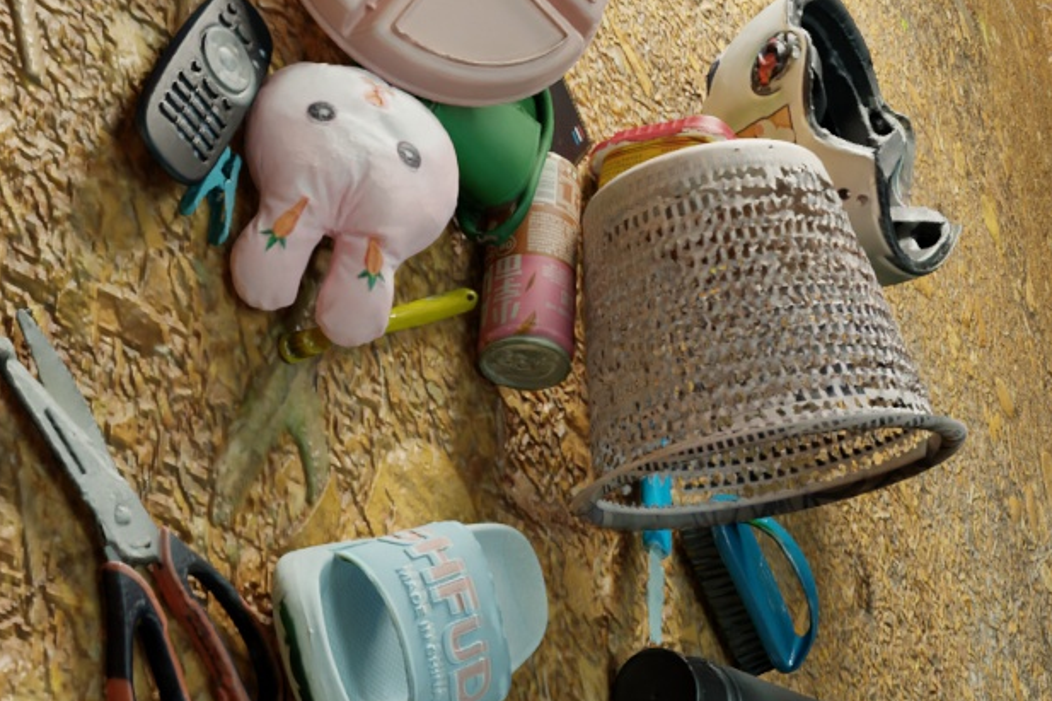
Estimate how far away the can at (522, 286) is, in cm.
96.2
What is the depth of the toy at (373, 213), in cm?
80.3
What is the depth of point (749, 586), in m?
1.071
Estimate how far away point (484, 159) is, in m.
0.894
